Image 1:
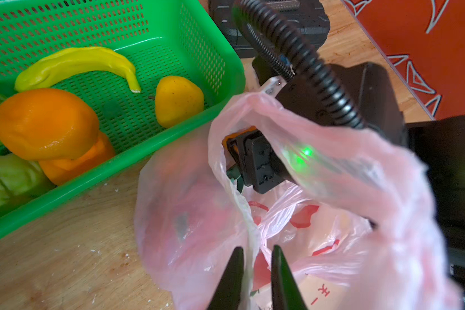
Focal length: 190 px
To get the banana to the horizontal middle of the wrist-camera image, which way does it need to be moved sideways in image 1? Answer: Right.
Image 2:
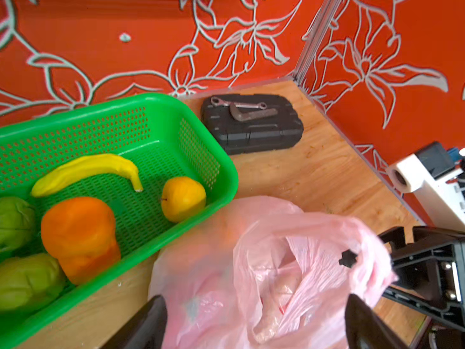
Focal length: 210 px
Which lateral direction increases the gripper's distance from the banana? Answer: Right.
